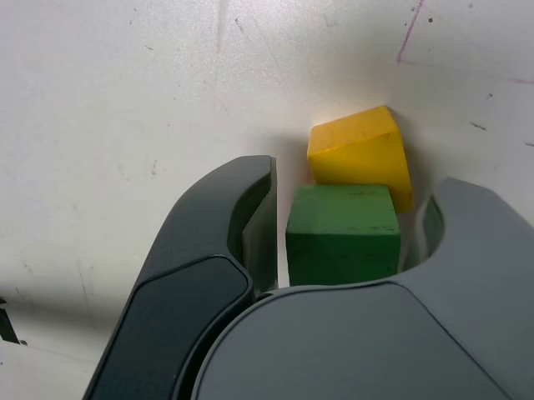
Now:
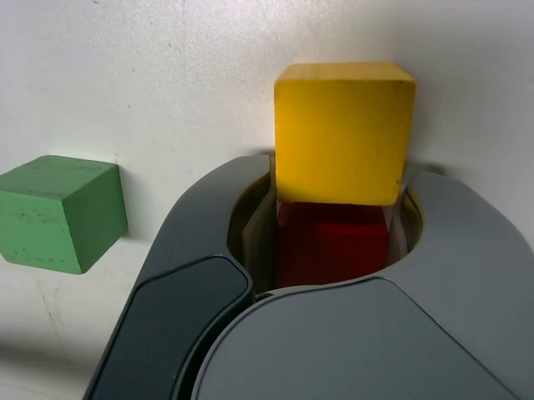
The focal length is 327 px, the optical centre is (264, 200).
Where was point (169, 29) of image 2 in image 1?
[205, 71]
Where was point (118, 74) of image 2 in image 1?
[162, 99]
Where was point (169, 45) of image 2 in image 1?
[204, 82]
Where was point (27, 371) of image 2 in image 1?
[56, 329]
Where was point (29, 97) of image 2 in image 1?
[88, 110]
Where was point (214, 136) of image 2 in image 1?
[233, 149]
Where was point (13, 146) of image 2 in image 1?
[70, 146]
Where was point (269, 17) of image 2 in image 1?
[280, 69]
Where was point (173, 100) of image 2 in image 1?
[203, 121]
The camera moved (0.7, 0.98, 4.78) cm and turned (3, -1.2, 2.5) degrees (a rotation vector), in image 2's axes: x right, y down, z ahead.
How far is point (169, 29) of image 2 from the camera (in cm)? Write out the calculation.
In image 1: (205, 71)
Lens distortion: small
Corrected for the turn = (205, 71) rotated by (-3, 1.2, -2.5) degrees = (208, 93)
Parallax in y = 93 − 29 = 64 px
Pixels from centre = 93 − 200 = -107 px
Depth = (focal length × move down − pixels from centre × move ahead) / parallax = (327 × 0.98 − (-107) × 4.78) / 64 = (320.46 − (-511.46)) / 64 = 831.92 / 64 = 13.0 cm
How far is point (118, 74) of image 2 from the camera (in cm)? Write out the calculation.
In image 1: (162, 99)
Lens distortion: small
Corrected for the turn = (162, 99) rotated by (-3, 1.2, -2.5) degrees = (167, 122)
Parallax in x = 167 − 118 = 49 px
Pixels from centre = 167 − 264 = -97 px
Depth = (focal length × move right − pixels from centre × move ahead) / parallax = (327 × 0.7 − (-97) × 4.78) / 49 = (228.9 − (-463.66)) / 49 = 692.56 / 49 = 14.1 cm
